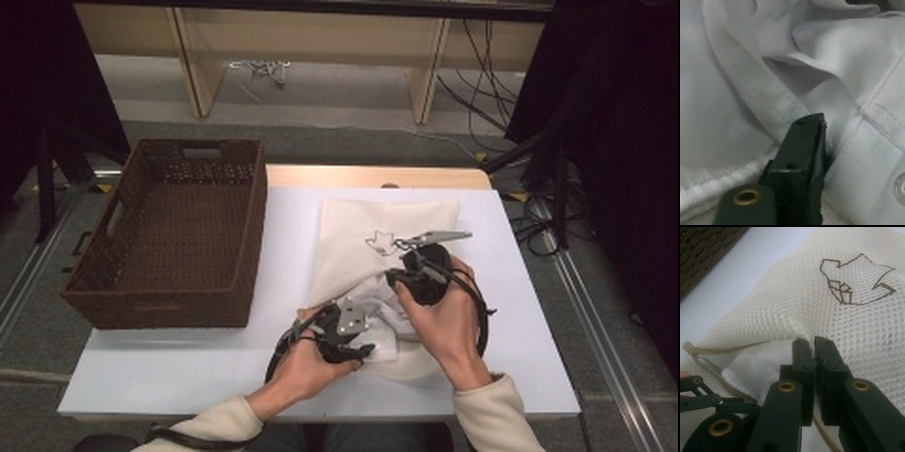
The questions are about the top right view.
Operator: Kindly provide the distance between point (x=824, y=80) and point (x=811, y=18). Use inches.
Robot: Approximately 1.1 inches
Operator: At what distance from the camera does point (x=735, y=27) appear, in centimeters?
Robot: Approximately 10.6 centimeters
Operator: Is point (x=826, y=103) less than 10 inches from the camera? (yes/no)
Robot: Yes
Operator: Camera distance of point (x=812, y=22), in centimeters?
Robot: Approximately 12.6 centimeters
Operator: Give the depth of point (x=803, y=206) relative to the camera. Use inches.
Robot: Approximately 2.9 inches
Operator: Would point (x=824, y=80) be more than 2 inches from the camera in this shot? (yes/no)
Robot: Yes
